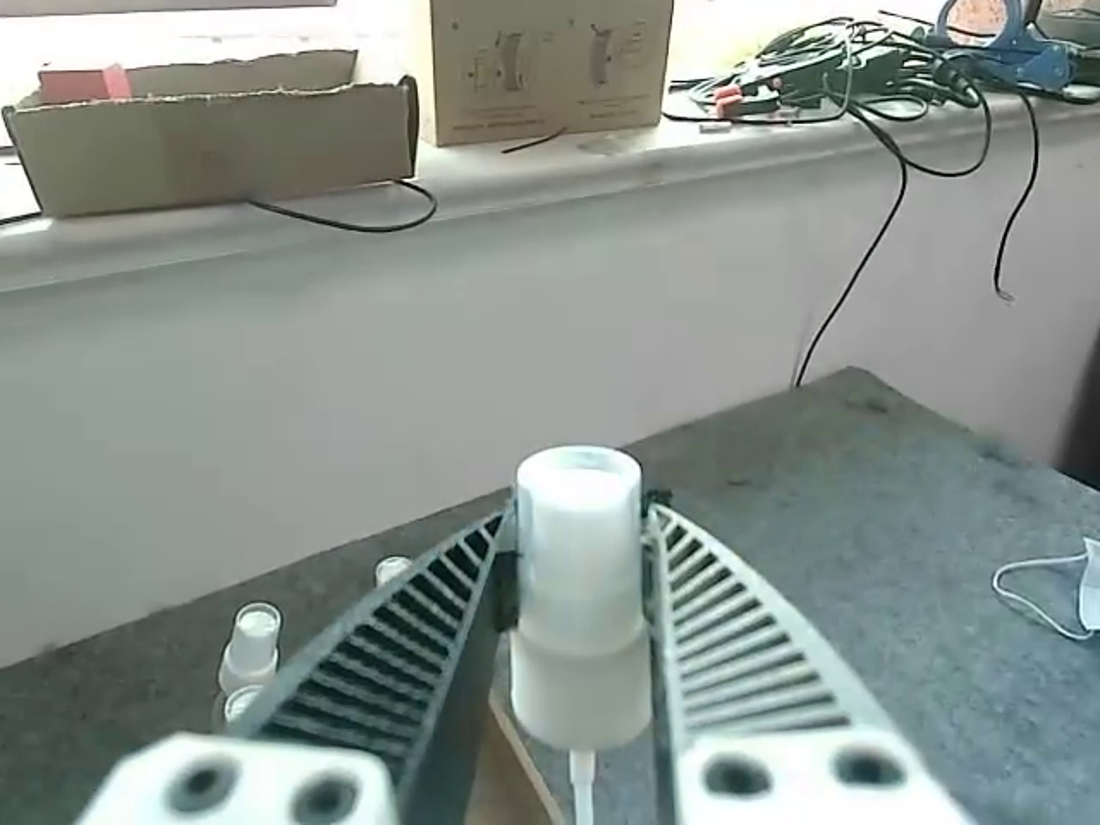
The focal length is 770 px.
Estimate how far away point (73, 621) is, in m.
0.491
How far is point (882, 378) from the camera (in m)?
0.870
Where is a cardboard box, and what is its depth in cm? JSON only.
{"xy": [268, 128], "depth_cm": 37.9}
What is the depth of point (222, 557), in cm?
52.8
